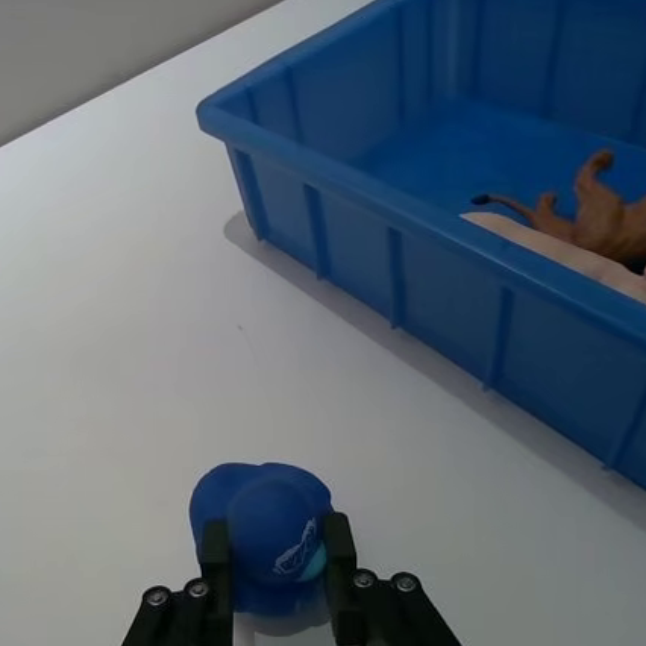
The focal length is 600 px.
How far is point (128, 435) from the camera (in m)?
0.244
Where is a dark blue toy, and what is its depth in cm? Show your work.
Pixel: (263, 525)
Endpoints: (261, 464), (261, 613)
Size in pixels = 613 - 464 = 149 px
Real size ≈ 4.2 cm
Depth = focal length · real size / size in pixels = 600 · 4.2 / 149 = 16.9 cm
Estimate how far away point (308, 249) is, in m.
0.276
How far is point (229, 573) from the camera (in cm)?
16.1
